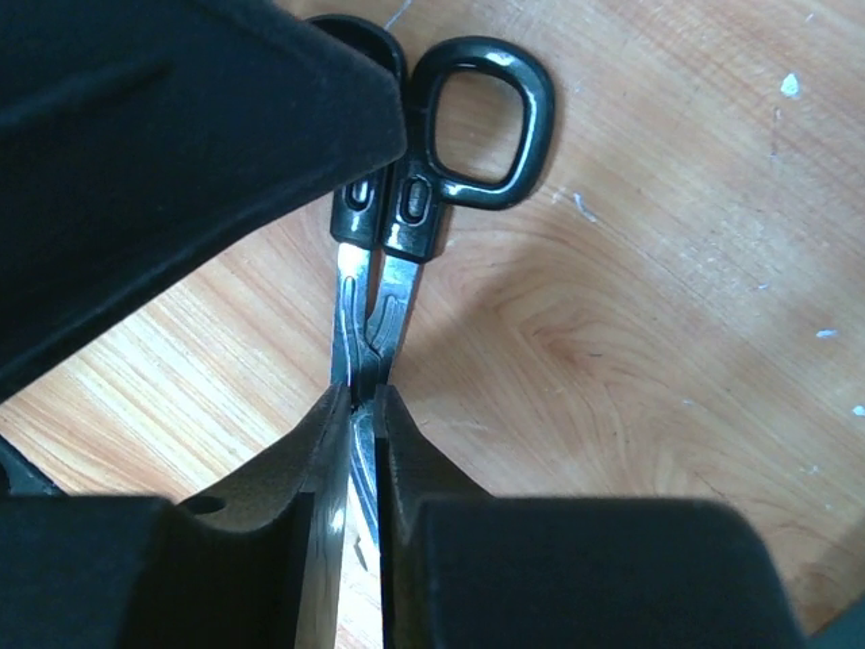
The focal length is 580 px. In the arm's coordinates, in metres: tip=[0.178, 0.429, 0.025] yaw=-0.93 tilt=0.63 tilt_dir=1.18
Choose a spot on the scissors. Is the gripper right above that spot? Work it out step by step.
Scissors: pixel (389, 206)
Spot straight below the gripper: (371, 388)
Offset right in the picture ~ 0.006 m
Offset up in the picture ~ 0.049 m
Picture right, in the arm's axes = (cos(yaw), sin(yaw)) = (cos(-0.93), sin(-0.93)) = (0.598, -0.802)
Picture up, in the arm's axes = (-sin(yaw), cos(yaw)) = (0.802, 0.598)
Move = offset right * picture right + offset up * picture up = 0.006 * (0.598, -0.802) + 0.049 * (0.802, 0.598) = (0.043, 0.024) m
Target = tip + move = (0.178, 0.429) + (0.043, 0.024) = (0.221, 0.453) m
Length of the move = sqrt(0.043**2 + 0.024**2) = 0.049 m
Lined up (within 0.02 m)? 0.049 >= 0.02, so no
